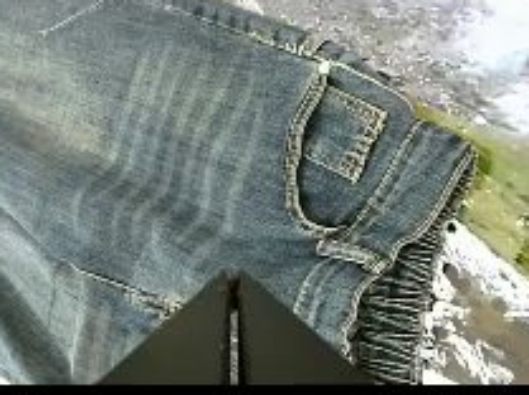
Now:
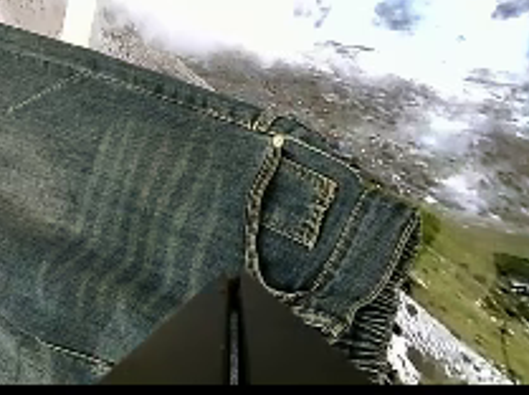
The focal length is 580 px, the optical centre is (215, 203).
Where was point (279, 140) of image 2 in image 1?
[326, 66]
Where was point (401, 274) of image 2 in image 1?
[449, 211]
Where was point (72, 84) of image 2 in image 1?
[107, 5]
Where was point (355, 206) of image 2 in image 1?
[405, 138]
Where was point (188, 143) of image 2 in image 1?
[228, 68]
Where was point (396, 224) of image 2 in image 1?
[448, 158]
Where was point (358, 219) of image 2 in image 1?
[407, 151]
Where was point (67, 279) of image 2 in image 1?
[102, 208]
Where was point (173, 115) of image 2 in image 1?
[213, 38]
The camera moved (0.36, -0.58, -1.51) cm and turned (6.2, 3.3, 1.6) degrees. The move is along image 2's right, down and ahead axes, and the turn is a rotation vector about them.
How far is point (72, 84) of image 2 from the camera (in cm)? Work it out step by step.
Same point in image 1: (107, 5)
Lens distortion: small
Corrected for the turn = (107, 5) rotated by (-6.2, -3.3, -1.6) degrees = (71, 74)
Shift in y = 74 - 84 = -10 px
Pixels from centre = 74 - 203 = -129 px
Depth = (focal length * move down - pixels from centre * move ahead) / shift = (580 * (-0.58) - (-129) * (-1.51)) / (-10) = (-336.4 - 194.79) / (-10) = -531.19 / (-10) = 53.1 cm
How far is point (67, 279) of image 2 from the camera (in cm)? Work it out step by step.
Same point in image 1: (102, 208)
Lens distortion: small
Corrected for the turn = (102, 208) rotated by (-6.2, -3.3, -1.6) degrees = (67, 275)
Shift in y = 275 - 279 = -4 px, too small to triangulate
Estimated depth: about 47.4 cm
